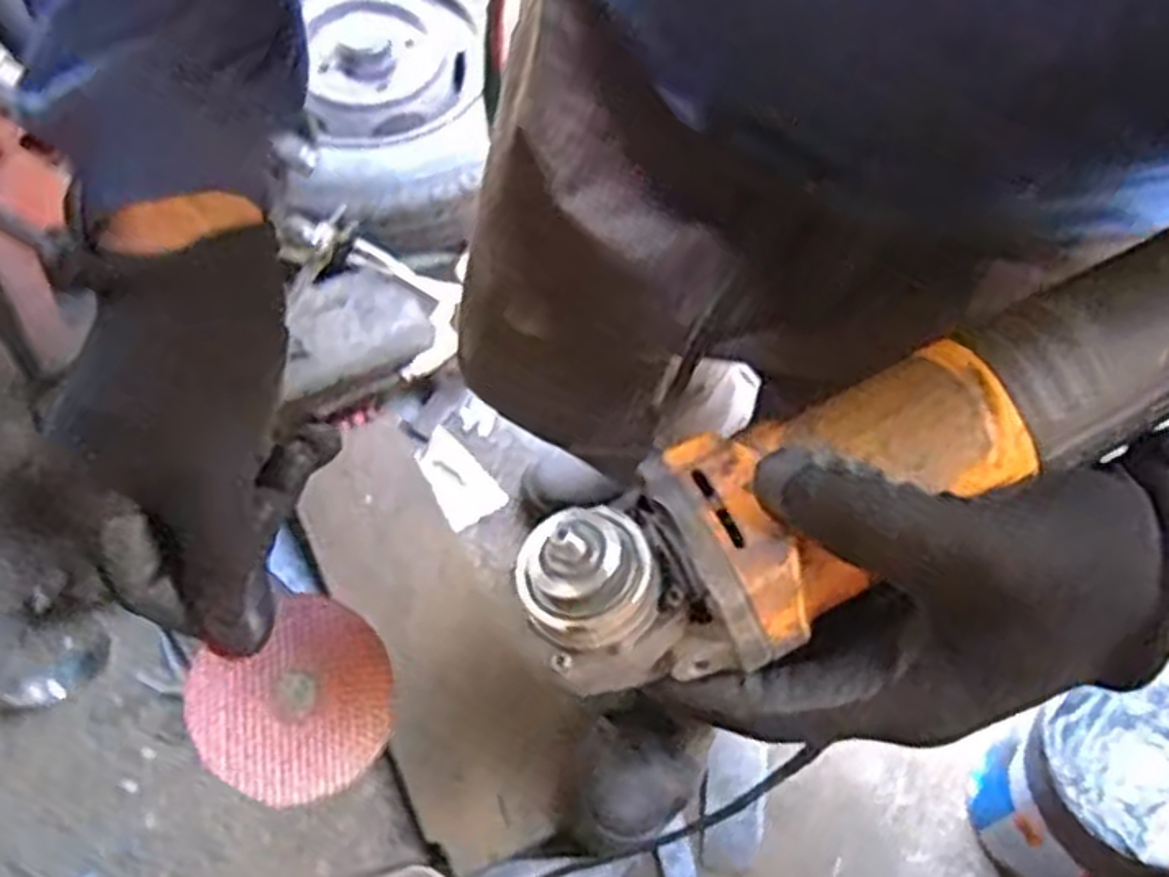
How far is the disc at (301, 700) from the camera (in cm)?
39.7
